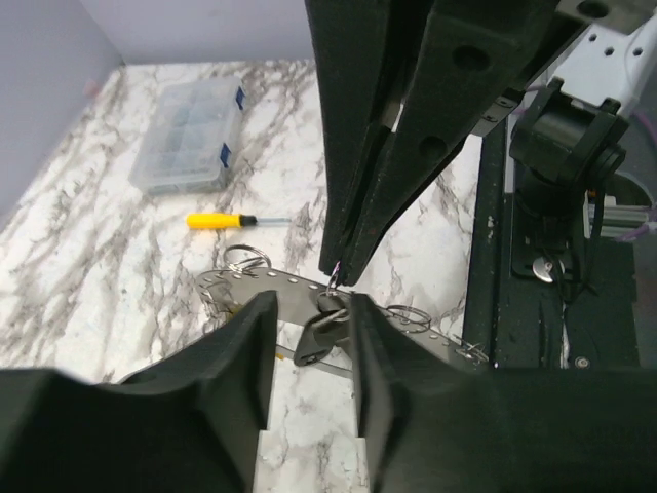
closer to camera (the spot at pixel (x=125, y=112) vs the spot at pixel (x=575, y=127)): The spot at pixel (x=575, y=127).
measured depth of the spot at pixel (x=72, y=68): 0.729 m.
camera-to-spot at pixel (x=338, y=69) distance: 0.100 m.
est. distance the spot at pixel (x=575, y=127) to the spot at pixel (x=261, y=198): 0.370 m.
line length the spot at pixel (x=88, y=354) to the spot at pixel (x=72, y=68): 0.554 m.
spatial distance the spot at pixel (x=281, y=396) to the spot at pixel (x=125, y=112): 0.597 m.
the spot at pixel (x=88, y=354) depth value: 0.479 m.
